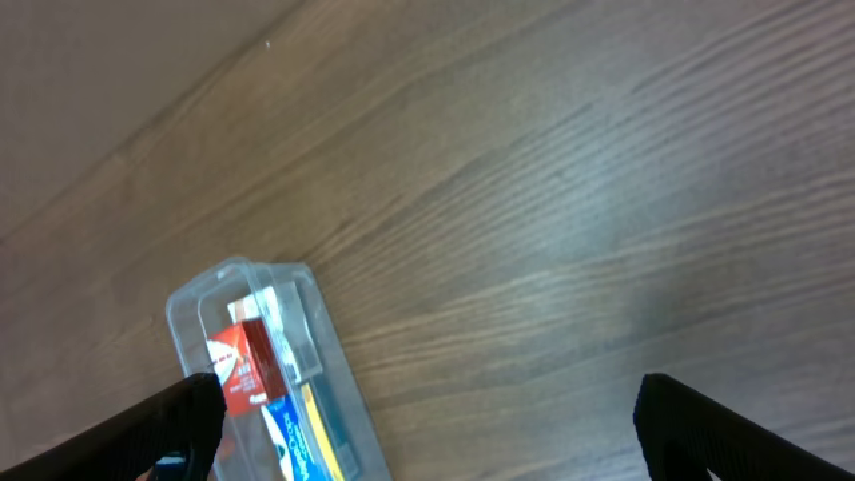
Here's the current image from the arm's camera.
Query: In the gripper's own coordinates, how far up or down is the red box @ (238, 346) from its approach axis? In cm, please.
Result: 21.6 cm down
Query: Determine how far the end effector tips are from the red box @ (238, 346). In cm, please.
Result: 40.8 cm
